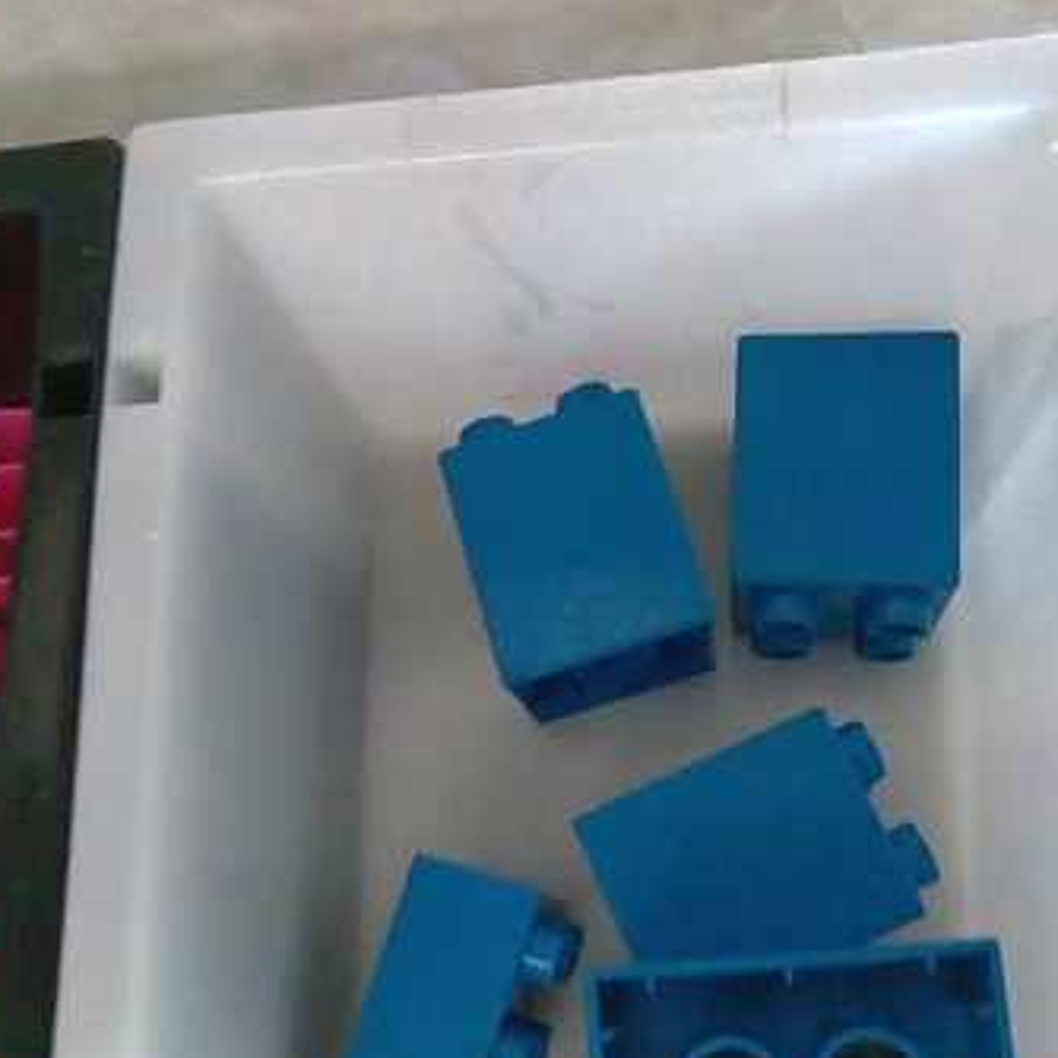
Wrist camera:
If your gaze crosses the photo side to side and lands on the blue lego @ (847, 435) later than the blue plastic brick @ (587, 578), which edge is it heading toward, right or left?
Right
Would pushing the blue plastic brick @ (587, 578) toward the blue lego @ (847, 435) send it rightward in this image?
Yes
